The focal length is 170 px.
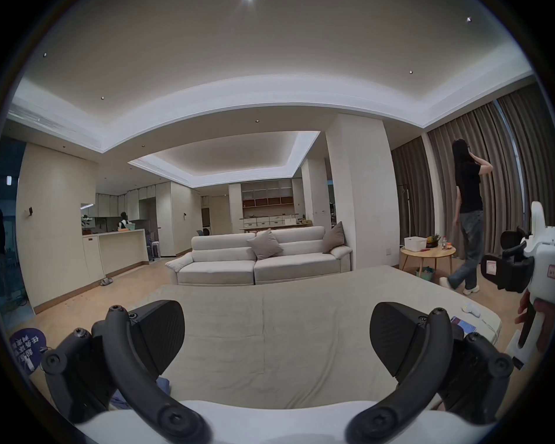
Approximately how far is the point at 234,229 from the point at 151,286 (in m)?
4.069

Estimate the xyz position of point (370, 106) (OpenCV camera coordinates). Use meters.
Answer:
(1.403, -1.751, 1.863)

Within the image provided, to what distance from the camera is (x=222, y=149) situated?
357.8 cm

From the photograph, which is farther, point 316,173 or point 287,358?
point 316,173

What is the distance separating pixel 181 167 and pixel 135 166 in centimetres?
169.7

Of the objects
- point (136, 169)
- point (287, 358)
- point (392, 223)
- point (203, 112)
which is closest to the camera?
point (287, 358)

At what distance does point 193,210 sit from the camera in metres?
6.105

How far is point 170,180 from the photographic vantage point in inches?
169.66

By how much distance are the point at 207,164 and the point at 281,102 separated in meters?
3.390

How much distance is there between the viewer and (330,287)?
3.347 feet

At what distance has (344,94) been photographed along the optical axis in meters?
1.828

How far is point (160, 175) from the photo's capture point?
12.023ft

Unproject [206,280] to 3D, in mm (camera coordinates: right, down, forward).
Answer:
(-987, 807, 2079)

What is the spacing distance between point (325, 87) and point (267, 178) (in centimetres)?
412.9

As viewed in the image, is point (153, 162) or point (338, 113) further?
point (153, 162)

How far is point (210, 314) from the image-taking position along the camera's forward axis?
0.780 metres

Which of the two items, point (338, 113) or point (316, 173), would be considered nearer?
point (338, 113)

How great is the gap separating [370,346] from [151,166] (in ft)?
15.764

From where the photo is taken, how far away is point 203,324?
675 mm

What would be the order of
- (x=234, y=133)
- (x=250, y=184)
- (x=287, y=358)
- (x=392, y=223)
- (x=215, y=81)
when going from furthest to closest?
(x=250, y=184)
(x=234, y=133)
(x=392, y=223)
(x=215, y=81)
(x=287, y=358)

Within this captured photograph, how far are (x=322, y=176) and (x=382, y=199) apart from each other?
2202 mm

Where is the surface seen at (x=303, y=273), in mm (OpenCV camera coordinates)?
(348, 681, 2098)

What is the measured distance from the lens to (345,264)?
2101 mm
